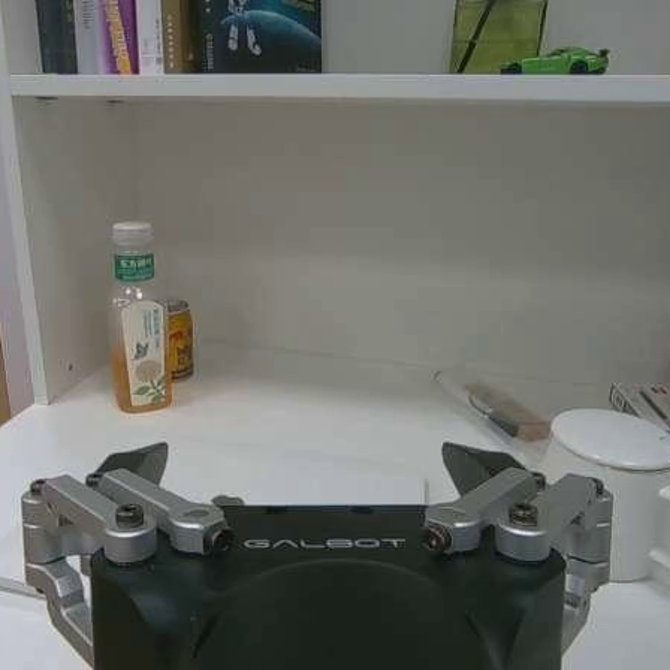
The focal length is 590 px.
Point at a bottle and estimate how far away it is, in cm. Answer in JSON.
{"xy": [139, 317], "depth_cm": 60.7}
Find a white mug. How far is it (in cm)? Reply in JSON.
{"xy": [610, 446], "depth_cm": 40.9}
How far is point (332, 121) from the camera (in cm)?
71.0
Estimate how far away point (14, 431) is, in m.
0.598
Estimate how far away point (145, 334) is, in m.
0.614
